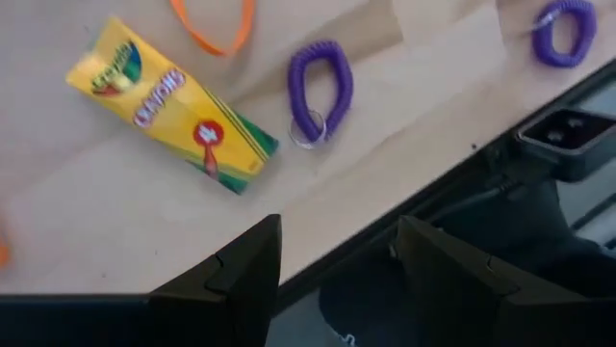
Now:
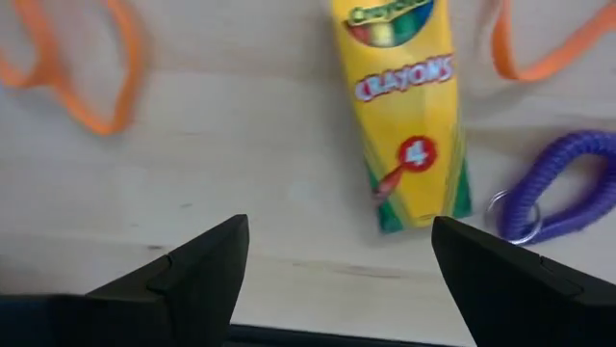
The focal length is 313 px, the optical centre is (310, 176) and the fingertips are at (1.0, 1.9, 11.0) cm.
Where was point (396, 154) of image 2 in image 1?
[196, 142]
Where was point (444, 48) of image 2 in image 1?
[164, 66]
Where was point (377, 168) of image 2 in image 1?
[195, 158]
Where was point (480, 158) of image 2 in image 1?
[259, 107]
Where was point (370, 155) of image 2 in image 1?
[183, 154]
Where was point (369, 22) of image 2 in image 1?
[108, 81]
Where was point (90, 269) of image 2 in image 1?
out of view
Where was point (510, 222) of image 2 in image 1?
[308, 130]
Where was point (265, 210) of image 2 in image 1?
[159, 239]
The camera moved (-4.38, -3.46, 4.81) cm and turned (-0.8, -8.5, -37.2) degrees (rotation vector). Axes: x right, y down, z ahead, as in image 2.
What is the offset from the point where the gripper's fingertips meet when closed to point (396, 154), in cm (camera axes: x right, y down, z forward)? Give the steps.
Same point in image 1: (196, 142)
Lens distortion: small
With the camera's turn undone = (196, 142) rotated by (0.8, 8.5, 37.2) degrees = (286, 93)
Parallax in x = 286 − 396 = -110 px
Pixels from centre = 286 − 310 = -24 px
Depth = (focal length × move right − pixels from centre × move ahead) ÷ parallax = (313 × (-4.38) − (-24) × 4.81) ÷ (-110) = (-1370.94 − (-115.44)) ÷ (-110) = -1255.5 ÷ (-110) = 11.4 cm
Right of the camera = (x − centre x) × depth ÷ focal length = (396 − 310) × 11.4 ÷ 313 = 3.1 cm
Down from the camera = (y − centre y) × depth ÷ focal length = (154 − 176) × 11.4 ÷ 313 = -0.8 cm
Offset = (right, down, depth) − fingertips = (3.1, -0.8, 11.4) − (1.0, 1.9, 11.0) = (2.1, -2.7, 0.4) cm
Between the fingers? no
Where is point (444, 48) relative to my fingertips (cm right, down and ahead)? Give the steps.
Same point in image 1: (164, 66)
Lens distortion: small
With the camera's turn undone = (164, 66) rotated by (0.8, 8.5, 37.2) degrees = (306, 16)
Parallax in x = 306 − 444 = -138 px
Pixels from centre = 306 − 310 = -4 px
Depth = (focal length × move right − pixels from centre × move ahead) ÷ parallax = (313 × (-4.38) − (-4) × 4.81) ÷ (-138) = (-1370.94 − (-19.24)) ÷ (-138) = -1351.7 ÷ (-138) = 9.8 cm
Right of the camera = (x − centre x) × depth ÷ focal length = (444 − 310) × 9.8 ÷ 313 = 4.2 cm
Down from the camera = (y − centre y) × depth ÷ focal length = (48 − 176) × 9.8 ÷ 313 = -4.0 cm
Offset = (right, down, depth) − fingertips = (4.2, -4.0, 9.8) − (1.0, 1.9, 11.0) = (3.2, -5.9, -1.2) cm
Between the fingers? no
